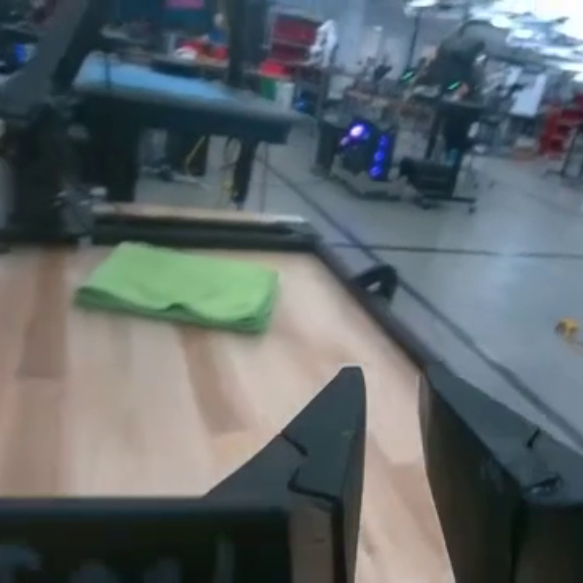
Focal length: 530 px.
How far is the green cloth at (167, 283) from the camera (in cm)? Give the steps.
Actual span ≈ 19.2 cm
Edges: (93, 272), (274, 301)
Span in pixels = √((274 - 93)² + (301 - 272)²) = 183 px
Distance from the camera = focal length · actual span / span in pixels = 530 · 19.2 / 183 = 55.6 cm
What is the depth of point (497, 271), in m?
3.69
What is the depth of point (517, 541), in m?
0.06
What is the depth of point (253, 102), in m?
1.17
